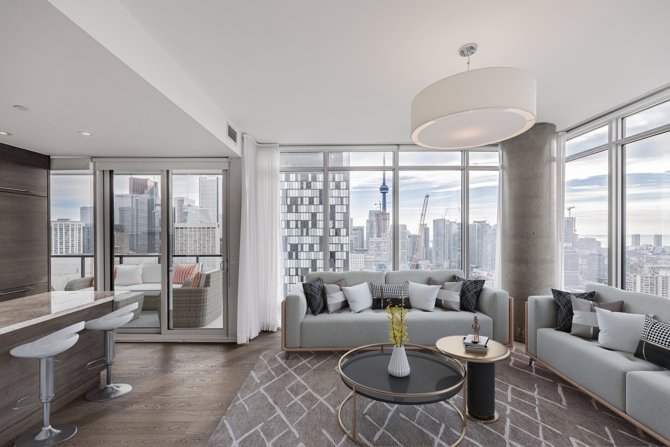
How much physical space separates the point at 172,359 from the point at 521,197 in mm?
4658

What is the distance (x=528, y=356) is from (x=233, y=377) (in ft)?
10.1

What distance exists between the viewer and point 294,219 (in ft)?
15.4

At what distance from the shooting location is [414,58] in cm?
230

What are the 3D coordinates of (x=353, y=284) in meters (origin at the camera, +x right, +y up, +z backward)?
(0.25, -0.82, -4.10)

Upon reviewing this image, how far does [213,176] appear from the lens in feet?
13.8

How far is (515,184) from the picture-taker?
3.97m

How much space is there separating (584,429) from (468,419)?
0.77 meters

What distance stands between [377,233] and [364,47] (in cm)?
293

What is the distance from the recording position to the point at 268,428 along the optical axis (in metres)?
2.22

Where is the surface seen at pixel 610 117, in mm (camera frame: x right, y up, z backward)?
(3085, 1185, -3404)

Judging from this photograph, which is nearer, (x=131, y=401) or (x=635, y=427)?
(x=635, y=427)

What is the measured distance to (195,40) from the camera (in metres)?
2.07

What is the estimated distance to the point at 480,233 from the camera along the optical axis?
15.3 feet

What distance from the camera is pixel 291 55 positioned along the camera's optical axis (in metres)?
2.27

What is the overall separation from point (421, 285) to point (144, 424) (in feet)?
10.2

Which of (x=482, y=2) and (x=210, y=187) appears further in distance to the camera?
(x=210, y=187)

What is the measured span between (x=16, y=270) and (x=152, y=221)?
1415mm

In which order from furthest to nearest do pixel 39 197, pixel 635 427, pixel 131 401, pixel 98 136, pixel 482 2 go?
pixel 39 197
pixel 98 136
pixel 131 401
pixel 635 427
pixel 482 2

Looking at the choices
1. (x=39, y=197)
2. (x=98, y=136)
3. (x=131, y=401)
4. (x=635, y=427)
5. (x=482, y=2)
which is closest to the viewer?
(x=482, y=2)

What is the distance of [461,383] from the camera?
6.97 ft

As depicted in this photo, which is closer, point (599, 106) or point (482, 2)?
point (482, 2)

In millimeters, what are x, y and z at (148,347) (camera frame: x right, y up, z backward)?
(-2358, -1562, -3846)
